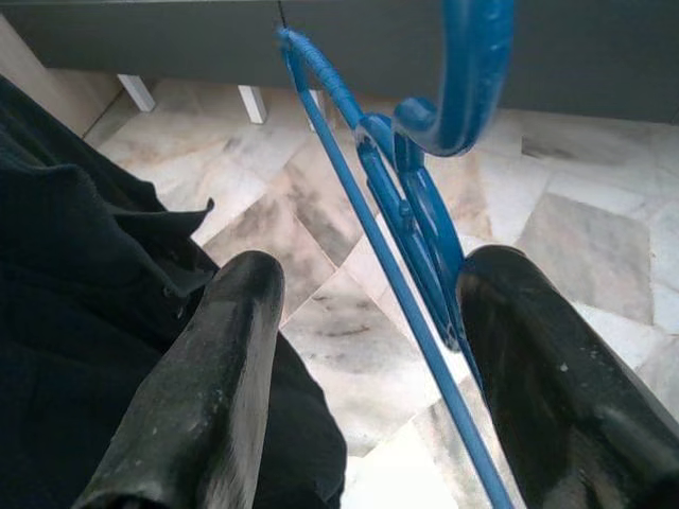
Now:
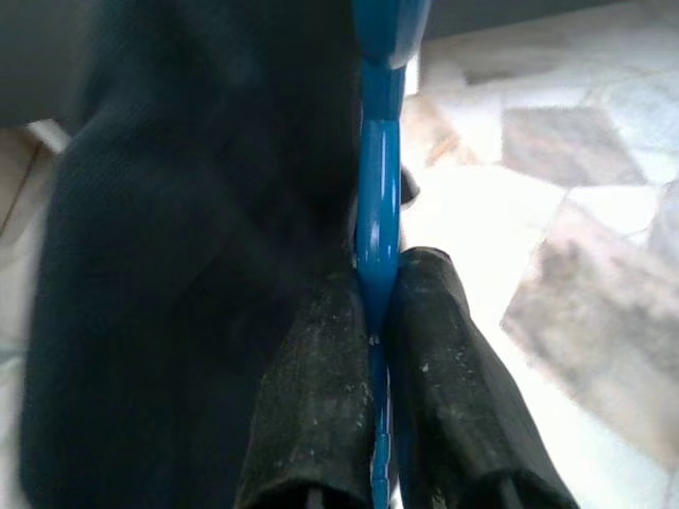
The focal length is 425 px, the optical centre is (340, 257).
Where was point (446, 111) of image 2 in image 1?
[487, 175]
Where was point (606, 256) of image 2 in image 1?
hidden
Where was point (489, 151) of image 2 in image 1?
[508, 230]
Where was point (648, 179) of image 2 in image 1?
[656, 322]
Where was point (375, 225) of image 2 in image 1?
moved
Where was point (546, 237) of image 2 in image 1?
hidden
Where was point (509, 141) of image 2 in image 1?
[533, 228]
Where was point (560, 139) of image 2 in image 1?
[586, 244]
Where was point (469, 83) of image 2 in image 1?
[523, 152]
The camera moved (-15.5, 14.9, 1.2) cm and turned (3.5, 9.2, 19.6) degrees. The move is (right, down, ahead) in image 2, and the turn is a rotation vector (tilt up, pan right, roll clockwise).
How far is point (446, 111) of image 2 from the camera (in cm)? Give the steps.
Match in image 1: (487, 175)
Lens distortion: small
Without the rotation = (487, 175) rotated by (-3.5, -9.2, -19.6) degrees = (384, 173)
Disparity in x = 384 - 446 = -62 px
Pixels from centre = 384 - 340 = 44 px
Depth = (focal length * move right - pixels from centre * move ahead) / disparity = (425 * (-15.5) - 44 * 1.2) / (-62) = (-6587.5 - 52.8) / (-62) = -6640.3 / (-62) = 107.1 cm
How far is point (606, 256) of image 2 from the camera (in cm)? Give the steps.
Match in image 1: hidden, so can't triangulate
Depth: about 80.1 cm
